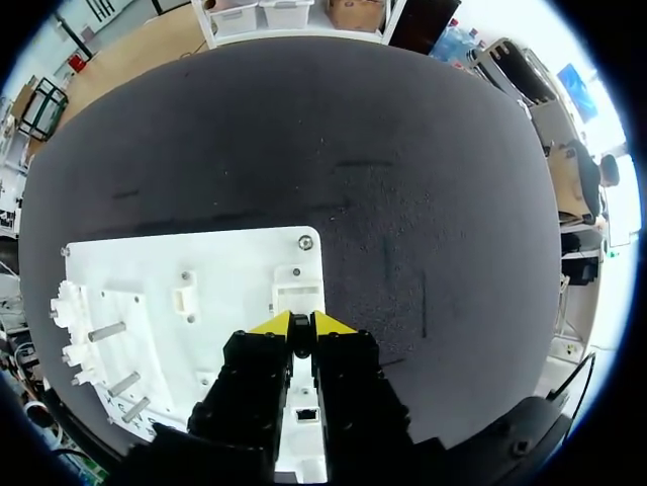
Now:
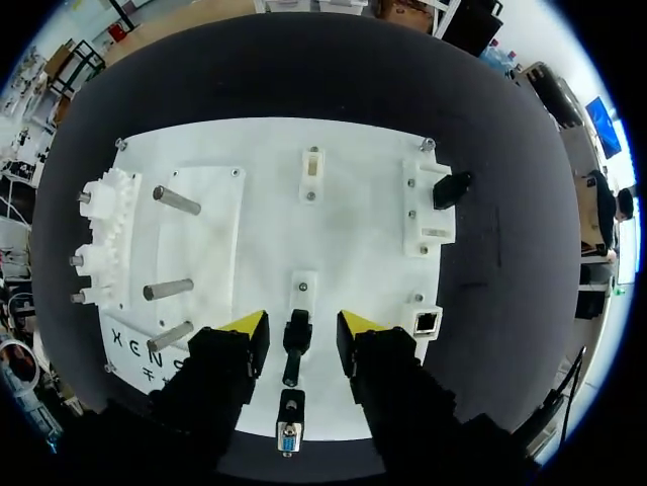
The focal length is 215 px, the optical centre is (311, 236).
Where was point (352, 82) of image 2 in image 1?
[227, 161]
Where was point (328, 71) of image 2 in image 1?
[204, 151]
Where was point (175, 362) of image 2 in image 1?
[149, 420]
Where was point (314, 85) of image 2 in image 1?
[189, 177]
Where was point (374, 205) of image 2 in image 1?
[246, 322]
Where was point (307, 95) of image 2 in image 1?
[183, 194]
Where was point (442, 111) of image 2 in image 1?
[346, 166]
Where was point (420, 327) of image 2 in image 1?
[302, 419]
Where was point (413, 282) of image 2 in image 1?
[299, 381]
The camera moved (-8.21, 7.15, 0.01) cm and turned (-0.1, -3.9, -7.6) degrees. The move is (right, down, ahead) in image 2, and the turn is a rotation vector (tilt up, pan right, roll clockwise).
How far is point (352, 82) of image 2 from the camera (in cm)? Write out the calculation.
Same point in image 1: (227, 161)
Lens distortion: too large to triangulate
Depth ≈ 15.2 cm
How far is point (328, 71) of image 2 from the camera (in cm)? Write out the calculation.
Same point in image 1: (204, 151)
Lens distortion: too large to triangulate
Depth ≈ 15.3 cm
